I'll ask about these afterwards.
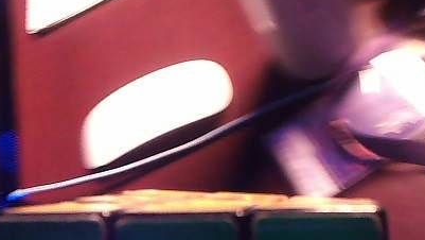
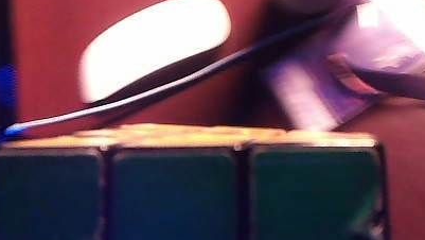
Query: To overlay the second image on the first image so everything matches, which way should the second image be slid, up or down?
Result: Down
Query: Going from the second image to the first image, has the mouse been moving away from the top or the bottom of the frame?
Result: The top
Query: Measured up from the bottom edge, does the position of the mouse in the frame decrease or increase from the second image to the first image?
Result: Decrease
